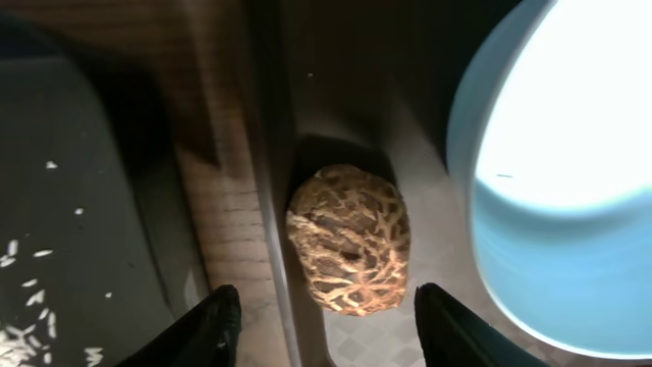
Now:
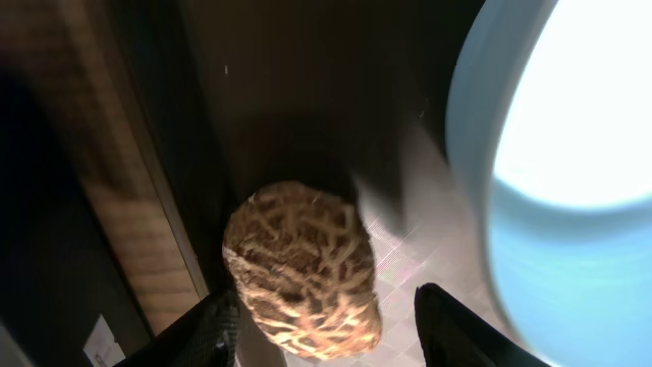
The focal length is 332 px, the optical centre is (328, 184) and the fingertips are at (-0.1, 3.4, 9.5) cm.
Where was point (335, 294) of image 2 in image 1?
[387, 251]
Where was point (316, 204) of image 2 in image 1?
[370, 180]
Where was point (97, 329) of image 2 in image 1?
[188, 280]
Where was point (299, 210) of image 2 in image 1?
[358, 184]
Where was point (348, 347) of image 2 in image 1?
[386, 300]
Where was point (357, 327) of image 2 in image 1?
[398, 280]
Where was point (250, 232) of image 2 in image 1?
[321, 201]
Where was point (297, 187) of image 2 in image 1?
[353, 167]
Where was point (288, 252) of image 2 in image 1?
[352, 217]
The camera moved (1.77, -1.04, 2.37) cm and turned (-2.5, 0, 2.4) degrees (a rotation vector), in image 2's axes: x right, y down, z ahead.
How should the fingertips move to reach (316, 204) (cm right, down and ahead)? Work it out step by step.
Match in image 1: (370, 180)
Lens distortion: small
Corrected for the turn = (370, 180) rotated by (2.5, 0, -2.4) degrees = (370, 164)
Parallax in x = 370 − 316 = 54 px
Pixels from centre = 370 − 328 = 42 px
Depth = (focal length × move right − pixels from centre × move ahead) ÷ parallax = (332 × 1.77 − 42 × 2.37) ÷ 54 = (587.64 − 99.54) ÷ 54 = 488.1 ÷ 54 = 9.0 cm
Right of the camera = (x − centre x) × depth ÷ focal length = (316 − 328) × 9.0 ÷ 332 = -0.3 cm
Down from the camera = (y − centre y) × depth ÷ focal length = (204 − 184) × 9.0 ÷ 332 = 0.5 cm
Offset = (right, down, depth) − fingertips = (-0.3, 0.5, 9.0) − (-0.1, 3.4, 9.5) = (-0.2, -2.9, -0.5) cm
Between the fingers? no
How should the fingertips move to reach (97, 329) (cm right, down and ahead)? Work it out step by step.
Match in image 1: (188, 280)
Lens distortion: small
Corrected for the turn = (188, 280) rotated by (2.5, 0, -2.4) degrees = (193, 270)
Parallax in x = 193 − 97 = 96 px
Pixels from centre = 193 − 328 = -135 px
Depth = (focal length × move right − pixels from centre × move ahead) ÷ parallax = (332 × 1.77 − (-135) × 2.37) ÷ 96 = (587.64 − (-319.95)) ÷ 96 = 907.59 ÷ 96 = 9.5 cm
Right of the camera = (x − centre x) × depth ÷ focal length = (97 − 328) × 9.5 ÷ 332 = -6.6 cm
Down from the camera = (y − centre y) × depth ÷ focal length = (329 − 184) × 9.5 ÷ 332 = 4.1 cm
Offset = (right, down, depth) − fingertips = (-6.6, 4.1, 9.5) − (-0.1, 3.4, 9.5) = (-6.5, 0.7, 0.0) cm
Between the fingers? no
